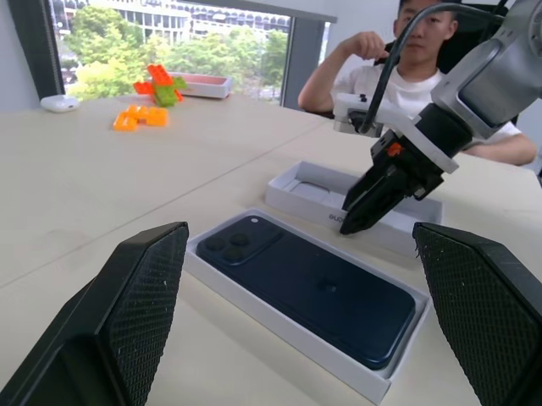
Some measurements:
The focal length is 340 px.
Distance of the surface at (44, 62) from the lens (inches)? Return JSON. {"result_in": 27.5}
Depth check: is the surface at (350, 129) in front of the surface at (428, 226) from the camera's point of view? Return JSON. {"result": false}
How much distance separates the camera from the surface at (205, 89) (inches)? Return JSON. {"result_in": 27.6}
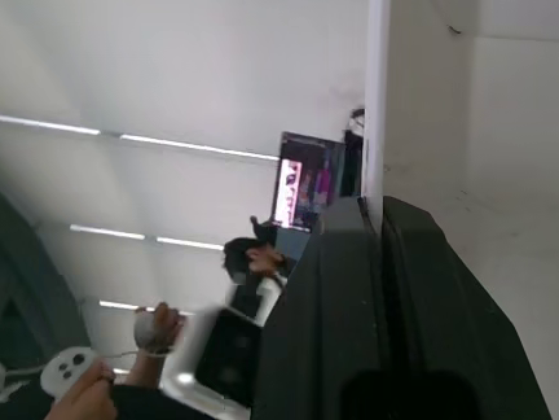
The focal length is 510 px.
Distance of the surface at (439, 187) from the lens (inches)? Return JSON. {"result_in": 4.9}
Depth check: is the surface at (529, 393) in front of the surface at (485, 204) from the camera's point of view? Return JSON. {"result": true}
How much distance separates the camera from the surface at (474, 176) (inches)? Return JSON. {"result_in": 5.0}
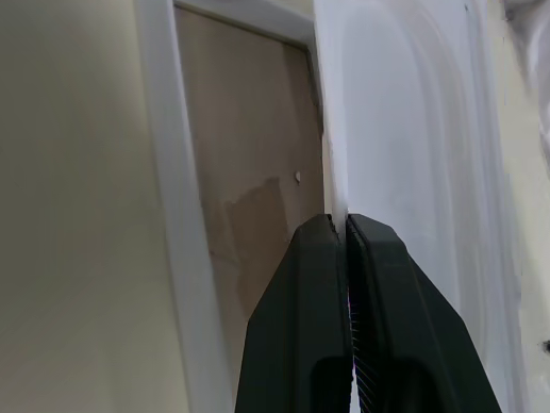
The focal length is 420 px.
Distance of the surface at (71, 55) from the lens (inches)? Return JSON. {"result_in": 4.7}
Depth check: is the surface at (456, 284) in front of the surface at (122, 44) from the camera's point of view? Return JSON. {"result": false}
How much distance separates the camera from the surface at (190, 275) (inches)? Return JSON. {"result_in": 4.9}
